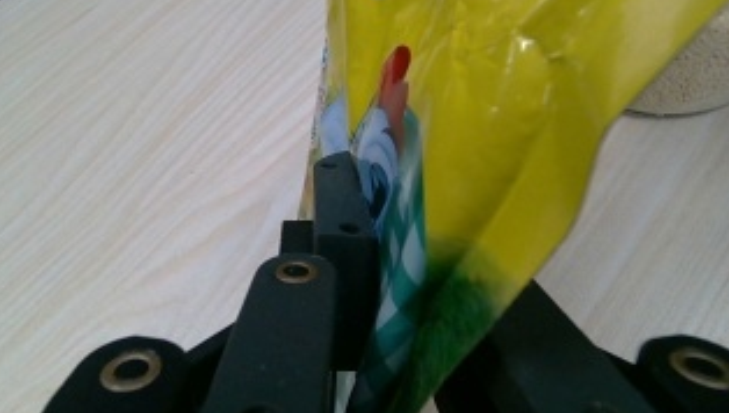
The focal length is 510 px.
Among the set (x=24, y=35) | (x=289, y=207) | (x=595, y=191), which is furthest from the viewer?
(x=24, y=35)

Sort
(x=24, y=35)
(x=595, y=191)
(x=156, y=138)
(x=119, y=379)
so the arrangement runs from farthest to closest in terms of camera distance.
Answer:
(x=24, y=35), (x=156, y=138), (x=595, y=191), (x=119, y=379)

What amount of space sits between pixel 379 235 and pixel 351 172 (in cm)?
2.7

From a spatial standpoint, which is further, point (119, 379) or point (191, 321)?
point (191, 321)

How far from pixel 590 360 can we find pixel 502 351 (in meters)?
0.010

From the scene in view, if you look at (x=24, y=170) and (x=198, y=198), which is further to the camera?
(x=24, y=170)

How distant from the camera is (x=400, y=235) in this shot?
0.235 feet

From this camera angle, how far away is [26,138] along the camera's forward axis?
0.954 ft

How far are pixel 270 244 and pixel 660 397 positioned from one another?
0.172m

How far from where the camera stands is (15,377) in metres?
0.204

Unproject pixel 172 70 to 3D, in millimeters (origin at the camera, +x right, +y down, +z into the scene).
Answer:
(-116, -82, 296)

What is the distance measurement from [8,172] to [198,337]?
0.579 feet

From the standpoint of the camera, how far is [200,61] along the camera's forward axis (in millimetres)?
295

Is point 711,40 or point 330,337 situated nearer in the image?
point 330,337

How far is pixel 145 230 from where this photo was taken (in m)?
0.233

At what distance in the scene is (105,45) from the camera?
1.073ft

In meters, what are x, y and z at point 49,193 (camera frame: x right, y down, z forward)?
(-0.170, -0.007, 0.260)

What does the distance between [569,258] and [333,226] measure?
0.422 feet

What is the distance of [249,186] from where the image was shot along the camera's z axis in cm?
23.5

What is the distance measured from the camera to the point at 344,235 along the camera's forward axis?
8.5cm

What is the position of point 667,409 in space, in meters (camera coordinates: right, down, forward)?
(0.034, 0.023, 0.060)

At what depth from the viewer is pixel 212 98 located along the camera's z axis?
27.5 cm

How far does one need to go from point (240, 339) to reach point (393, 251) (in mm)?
25
